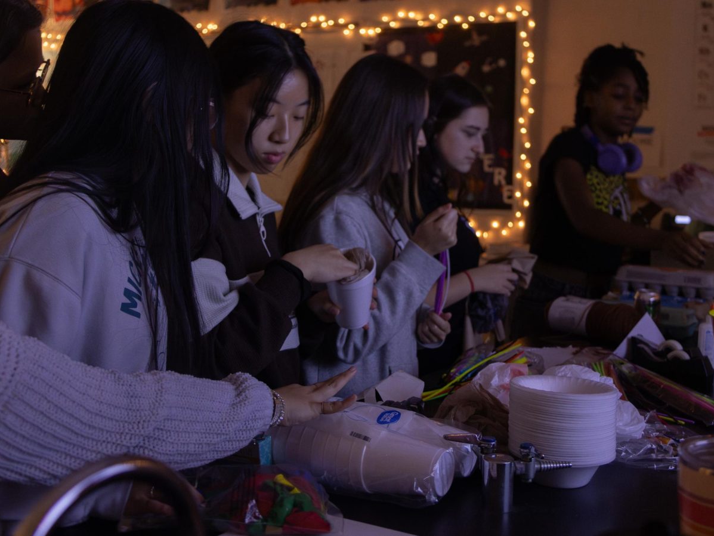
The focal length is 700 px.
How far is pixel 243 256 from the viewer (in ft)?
4.68

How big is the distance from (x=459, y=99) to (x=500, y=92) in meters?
1.69

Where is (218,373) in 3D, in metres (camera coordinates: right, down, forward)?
(-0.22, 0.17, 1.10)

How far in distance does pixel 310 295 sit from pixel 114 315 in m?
0.57

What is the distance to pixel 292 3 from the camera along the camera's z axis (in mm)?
4281

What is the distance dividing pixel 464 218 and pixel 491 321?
340 millimetres

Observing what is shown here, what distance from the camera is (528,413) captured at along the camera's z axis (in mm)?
953

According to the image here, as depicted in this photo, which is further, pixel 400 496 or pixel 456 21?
pixel 456 21

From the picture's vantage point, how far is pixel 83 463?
0.69 m

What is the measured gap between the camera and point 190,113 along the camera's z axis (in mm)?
1008

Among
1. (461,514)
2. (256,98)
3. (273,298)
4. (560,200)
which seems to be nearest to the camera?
(461,514)

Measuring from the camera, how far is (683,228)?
3.18 metres

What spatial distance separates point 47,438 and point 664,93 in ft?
12.8

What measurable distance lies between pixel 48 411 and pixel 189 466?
19 centimetres

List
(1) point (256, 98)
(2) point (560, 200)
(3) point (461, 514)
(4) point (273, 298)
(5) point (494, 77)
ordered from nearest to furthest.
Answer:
(3) point (461, 514) < (4) point (273, 298) < (1) point (256, 98) < (2) point (560, 200) < (5) point (494, 77)

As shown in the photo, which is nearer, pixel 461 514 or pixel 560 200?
pixel 461 514

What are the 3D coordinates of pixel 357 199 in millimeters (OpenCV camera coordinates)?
(0, -176, 1795)

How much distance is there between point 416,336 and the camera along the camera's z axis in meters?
1.89

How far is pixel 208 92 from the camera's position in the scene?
3.41 ft

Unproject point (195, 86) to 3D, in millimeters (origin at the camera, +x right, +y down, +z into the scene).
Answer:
(-232, -261, 1014)

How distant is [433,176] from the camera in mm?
2254

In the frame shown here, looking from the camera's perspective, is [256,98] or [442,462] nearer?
[442,462]

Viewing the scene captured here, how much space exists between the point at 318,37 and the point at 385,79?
257cm
